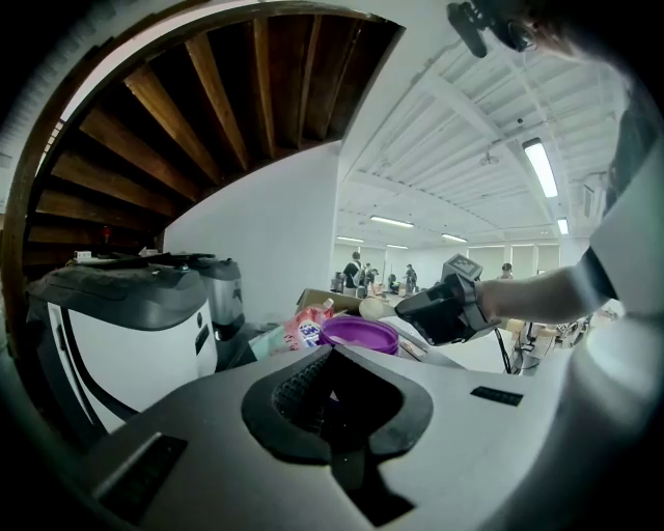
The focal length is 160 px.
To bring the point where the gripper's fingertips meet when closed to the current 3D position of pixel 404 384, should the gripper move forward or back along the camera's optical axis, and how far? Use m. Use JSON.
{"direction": "back", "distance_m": 0.059}

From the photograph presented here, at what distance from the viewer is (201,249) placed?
4.028ft

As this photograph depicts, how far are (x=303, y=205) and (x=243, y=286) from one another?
0.962 meters

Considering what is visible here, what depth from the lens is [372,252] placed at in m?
4.917

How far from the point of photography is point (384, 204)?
315.2cm

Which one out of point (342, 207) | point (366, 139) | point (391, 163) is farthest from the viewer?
point (342, 207)

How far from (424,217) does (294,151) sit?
136.00 inches

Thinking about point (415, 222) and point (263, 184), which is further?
point (415, 222)

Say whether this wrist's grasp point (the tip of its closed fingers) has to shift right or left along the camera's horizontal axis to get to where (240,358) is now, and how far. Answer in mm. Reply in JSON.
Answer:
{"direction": "left", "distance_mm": 268}

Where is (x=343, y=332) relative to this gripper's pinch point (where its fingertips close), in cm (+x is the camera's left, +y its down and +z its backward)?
(-2.8, 11.5, -27.5)

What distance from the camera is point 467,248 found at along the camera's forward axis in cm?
435.8

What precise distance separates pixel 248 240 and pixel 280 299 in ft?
2.086

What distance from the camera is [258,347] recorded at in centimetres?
35.7

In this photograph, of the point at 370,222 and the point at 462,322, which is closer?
the point at 462,322

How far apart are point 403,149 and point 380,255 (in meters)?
3.671

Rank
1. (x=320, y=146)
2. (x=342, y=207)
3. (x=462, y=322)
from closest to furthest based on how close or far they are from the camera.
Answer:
(x=462, y=322)
(x=320, y=146)
(x=342, y=207)

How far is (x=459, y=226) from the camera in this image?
355.2 centimetres

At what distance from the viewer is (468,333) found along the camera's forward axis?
20.3 centimetres

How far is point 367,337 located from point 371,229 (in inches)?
174.21

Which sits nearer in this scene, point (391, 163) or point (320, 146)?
point (320, 146)

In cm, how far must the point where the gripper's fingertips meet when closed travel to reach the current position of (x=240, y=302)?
126.3

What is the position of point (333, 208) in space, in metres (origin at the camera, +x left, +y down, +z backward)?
(-0.037, -0.597, -1.552)

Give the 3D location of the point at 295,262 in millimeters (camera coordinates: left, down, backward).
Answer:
(333, -40, -1483)

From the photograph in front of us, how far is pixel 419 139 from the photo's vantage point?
1328 mm

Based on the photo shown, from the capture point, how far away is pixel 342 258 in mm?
4818

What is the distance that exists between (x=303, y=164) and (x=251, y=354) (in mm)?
1636

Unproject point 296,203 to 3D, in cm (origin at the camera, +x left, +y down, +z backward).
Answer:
(32.4, -61.0, -143.3)
